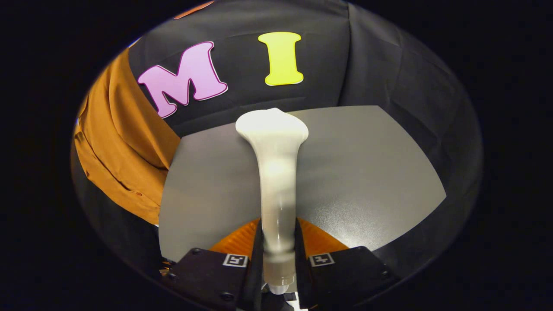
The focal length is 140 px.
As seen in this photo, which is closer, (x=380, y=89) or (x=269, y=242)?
(x=269, y=242)

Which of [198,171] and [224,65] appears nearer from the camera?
[198,171]

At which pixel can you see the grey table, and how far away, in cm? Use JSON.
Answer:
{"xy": [367, 172], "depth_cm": 19.1}

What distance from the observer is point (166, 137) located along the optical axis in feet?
0.726

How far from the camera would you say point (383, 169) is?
0.186 meters

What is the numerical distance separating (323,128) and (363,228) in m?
0.212

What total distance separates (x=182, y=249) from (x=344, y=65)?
2.926ft

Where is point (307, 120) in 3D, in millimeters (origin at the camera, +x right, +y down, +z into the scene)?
(56, -97, 276)

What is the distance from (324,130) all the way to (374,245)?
239 millimetres

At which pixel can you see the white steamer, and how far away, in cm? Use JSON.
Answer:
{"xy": [276, 172], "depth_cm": 16.1}

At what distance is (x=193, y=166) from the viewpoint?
0.767 ft

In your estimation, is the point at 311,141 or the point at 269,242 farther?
the point at 311,141

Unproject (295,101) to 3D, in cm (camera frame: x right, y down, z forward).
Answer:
(7.2, -32.7, 61.3)

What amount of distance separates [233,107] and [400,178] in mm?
636

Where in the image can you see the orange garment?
(123, 147)

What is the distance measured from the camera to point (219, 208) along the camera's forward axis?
18.0 cm

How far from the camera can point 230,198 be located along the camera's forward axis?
7.49 inches

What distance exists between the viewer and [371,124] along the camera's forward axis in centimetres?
25.9

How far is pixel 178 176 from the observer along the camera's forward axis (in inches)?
8.73

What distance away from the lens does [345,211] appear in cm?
16.2
